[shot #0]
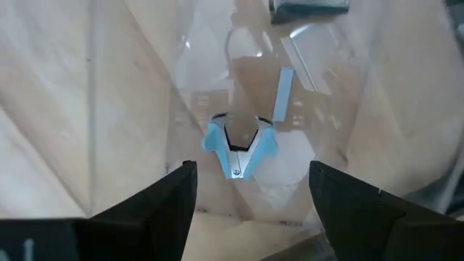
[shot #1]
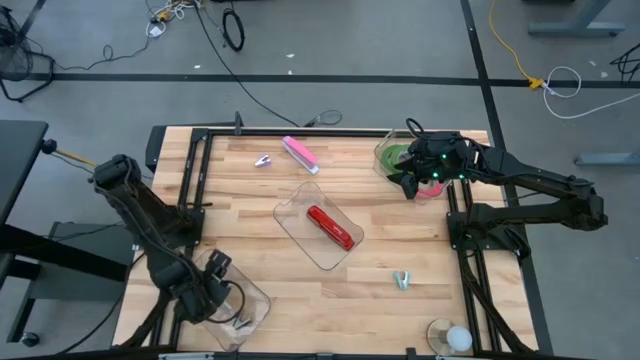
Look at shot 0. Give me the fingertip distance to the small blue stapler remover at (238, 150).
~6.7cm
